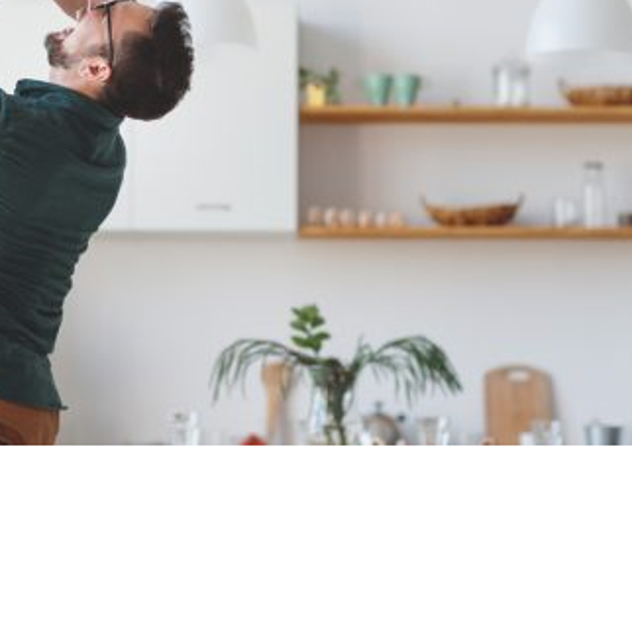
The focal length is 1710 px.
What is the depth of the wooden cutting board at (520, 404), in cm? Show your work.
Edge pixels: (516, 364), (516, 445)
True size: about 30.0 cm
Apparent size = 445 - 364 = 81 px
Distance = focal length * true size / apparent size = 1710 * 30.0 / 81 = 633.3 cm
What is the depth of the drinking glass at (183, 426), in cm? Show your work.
Edge pixels: (184, 411), (184, 446)
True size: about 10.5 cm
Apparent size = 446 - 411 = 35 px
Distance = focal length * true size / apparent size = 1710 * 10.5 / 35 = 513.0 cm
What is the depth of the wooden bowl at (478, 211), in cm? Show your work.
Edge pixels: (426, 213), (519, 211)
True size: about 33.7 cm
Apparent size = sqrt((519 - 426)^2 + (213 - 211)^2) = 93 px
Distance = focal length * true size / apparent size = 1710 * 33.7 / 93 = 619.6 cm
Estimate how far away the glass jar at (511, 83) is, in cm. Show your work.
Edge pixels: (511, 59), (511, 106)
True size: about 17.4 cm
Apparent size = 106 - 59 = 47 px
Distance = focal length * true size / apparent size = 1710 * 17.4 / 47 = 633.1 cm
